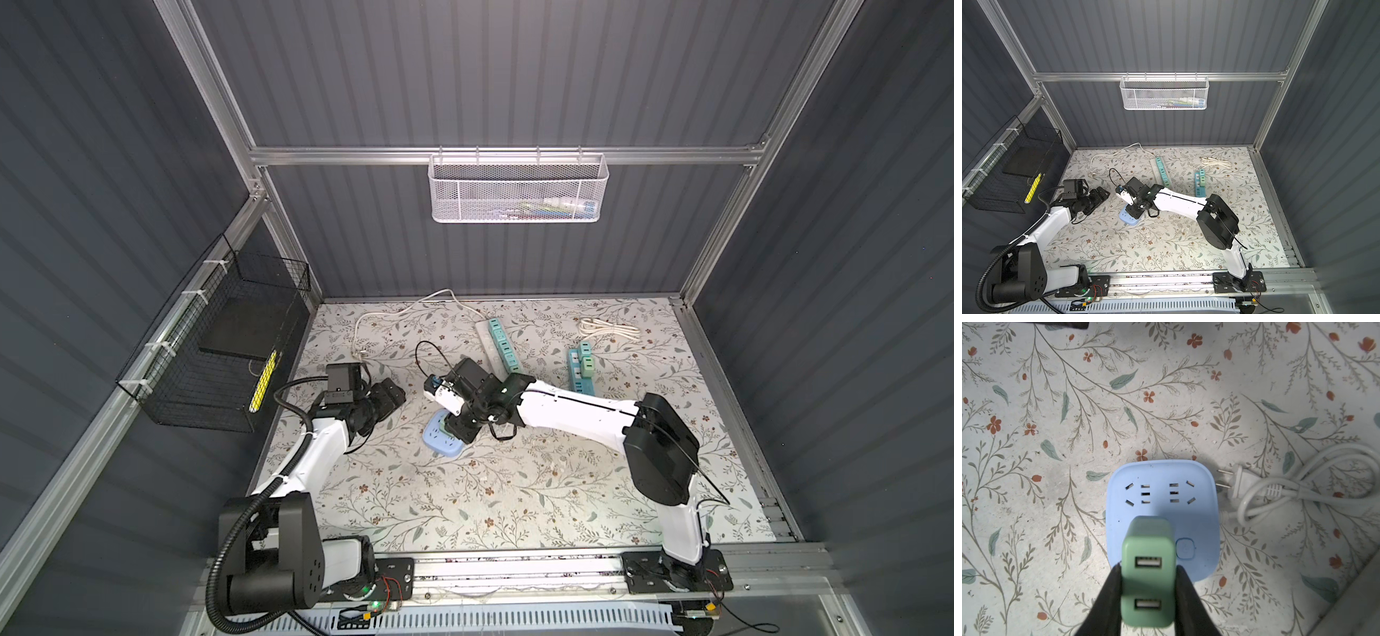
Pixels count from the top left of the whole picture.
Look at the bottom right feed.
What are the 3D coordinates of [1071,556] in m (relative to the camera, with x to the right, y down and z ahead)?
(-0.105, 0.076, 0.174)

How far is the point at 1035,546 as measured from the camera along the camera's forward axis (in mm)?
172

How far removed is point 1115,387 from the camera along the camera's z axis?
7.53 inches

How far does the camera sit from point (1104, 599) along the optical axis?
0.067m

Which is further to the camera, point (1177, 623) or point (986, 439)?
point (986, 439)

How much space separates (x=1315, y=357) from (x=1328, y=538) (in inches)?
6.80

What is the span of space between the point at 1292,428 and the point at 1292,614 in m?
0.166

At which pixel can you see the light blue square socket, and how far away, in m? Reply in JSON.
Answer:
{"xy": [1162, 485], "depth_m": 0.155}

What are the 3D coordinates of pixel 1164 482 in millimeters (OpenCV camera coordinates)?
(-7, 3, 156)

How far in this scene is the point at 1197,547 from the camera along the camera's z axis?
0.153 m

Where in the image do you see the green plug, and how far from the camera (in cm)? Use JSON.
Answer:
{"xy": [1146, 536], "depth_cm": 8.1}

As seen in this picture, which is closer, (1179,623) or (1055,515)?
(1179,623)

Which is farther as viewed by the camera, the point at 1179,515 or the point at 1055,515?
the point at 1055,515

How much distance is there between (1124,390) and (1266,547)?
212 millimetres

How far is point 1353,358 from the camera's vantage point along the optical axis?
205 millimetres

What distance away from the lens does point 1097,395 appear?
189 mm

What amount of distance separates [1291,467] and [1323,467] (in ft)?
0.090

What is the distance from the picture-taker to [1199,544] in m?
0.153

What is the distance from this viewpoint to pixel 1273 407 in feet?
0.648
